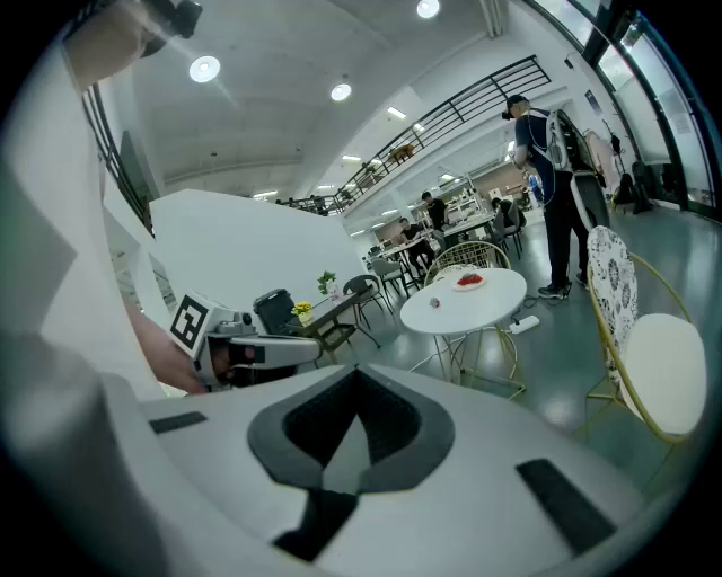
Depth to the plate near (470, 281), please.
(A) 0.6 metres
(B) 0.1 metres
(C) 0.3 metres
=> A
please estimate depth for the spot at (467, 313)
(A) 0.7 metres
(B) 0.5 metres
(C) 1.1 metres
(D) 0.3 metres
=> B
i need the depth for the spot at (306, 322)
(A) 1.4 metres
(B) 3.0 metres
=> A
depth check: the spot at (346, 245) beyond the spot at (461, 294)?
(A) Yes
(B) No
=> A
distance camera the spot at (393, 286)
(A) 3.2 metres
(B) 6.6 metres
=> A
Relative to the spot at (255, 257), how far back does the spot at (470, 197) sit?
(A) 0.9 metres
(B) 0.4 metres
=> A
